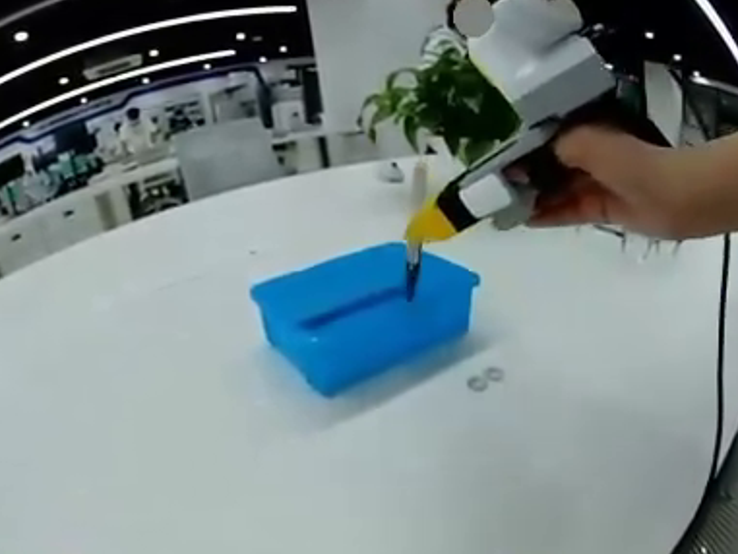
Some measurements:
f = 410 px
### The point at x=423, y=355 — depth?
about 33.5 cm

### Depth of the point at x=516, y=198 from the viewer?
about 22.6 cm

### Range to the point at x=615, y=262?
about 51.8 cm

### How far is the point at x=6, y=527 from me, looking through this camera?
about 16.2 cm

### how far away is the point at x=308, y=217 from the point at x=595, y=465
about 62.0 cm

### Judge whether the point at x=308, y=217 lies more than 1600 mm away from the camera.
no

